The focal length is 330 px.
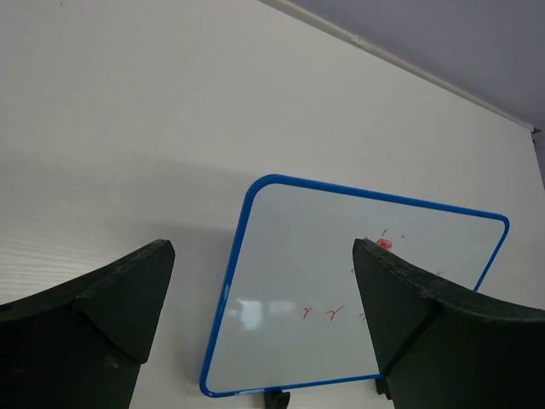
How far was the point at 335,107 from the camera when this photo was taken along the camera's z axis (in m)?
0.496

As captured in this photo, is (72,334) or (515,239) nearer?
(72,334)

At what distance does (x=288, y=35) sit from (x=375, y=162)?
23.0cm

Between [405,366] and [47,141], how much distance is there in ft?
1.158

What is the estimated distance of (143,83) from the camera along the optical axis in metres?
0.373

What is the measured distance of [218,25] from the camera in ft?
1.452

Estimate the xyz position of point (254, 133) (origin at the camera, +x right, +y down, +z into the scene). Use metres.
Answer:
(-0.026, -0.096, 0.420)

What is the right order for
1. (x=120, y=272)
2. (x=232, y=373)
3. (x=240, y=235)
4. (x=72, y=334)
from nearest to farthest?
(x=72, y=334) → (x=120, y=272) → (x=240, y=235) → (x=232, y=373)

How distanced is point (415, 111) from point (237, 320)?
1.604 feet

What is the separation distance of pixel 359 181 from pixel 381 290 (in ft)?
1.240

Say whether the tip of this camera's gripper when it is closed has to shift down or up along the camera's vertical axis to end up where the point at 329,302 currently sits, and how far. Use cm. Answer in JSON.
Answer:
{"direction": "down", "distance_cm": 7.1}

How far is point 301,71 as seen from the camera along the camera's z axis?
48.6 cm

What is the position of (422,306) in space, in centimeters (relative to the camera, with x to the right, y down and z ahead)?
(3.6, 2.4, 8.1)

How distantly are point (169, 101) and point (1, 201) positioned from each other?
19.0 centimetres

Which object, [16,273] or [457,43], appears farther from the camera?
[457,43]

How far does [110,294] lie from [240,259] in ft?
0.540

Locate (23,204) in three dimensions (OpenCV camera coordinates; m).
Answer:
(-0.222, -0.005, 0.291)

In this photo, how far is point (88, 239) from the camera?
12.04 inches

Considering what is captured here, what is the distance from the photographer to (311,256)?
282 millimetres

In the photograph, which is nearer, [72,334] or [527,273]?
[72,334]

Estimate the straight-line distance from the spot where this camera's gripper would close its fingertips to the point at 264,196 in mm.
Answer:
95

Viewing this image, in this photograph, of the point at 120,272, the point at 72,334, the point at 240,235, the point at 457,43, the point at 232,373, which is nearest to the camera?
the point at 72,334

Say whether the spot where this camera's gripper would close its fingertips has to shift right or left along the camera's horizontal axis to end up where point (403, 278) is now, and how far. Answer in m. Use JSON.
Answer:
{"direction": "right", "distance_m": 0.043}

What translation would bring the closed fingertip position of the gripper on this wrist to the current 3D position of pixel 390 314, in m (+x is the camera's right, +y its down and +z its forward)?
(0.042, 0.017, -0.045)

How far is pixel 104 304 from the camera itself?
9.2 centimetres

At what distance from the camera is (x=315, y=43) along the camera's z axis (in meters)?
0.516

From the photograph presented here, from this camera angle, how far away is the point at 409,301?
0.090 metres
